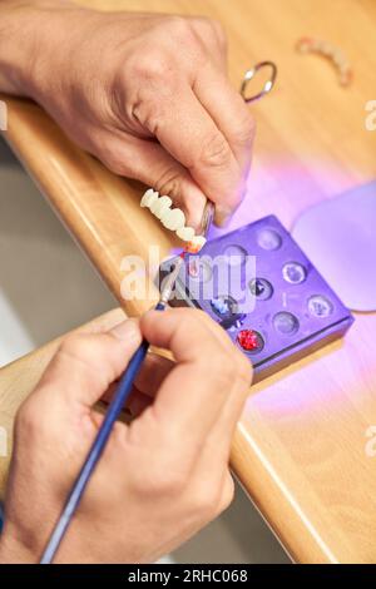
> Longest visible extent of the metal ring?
It's 2.6 cm long.
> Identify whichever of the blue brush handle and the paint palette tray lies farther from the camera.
The paint palette tray is farther.
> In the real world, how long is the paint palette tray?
It's about 8.9 cm long.
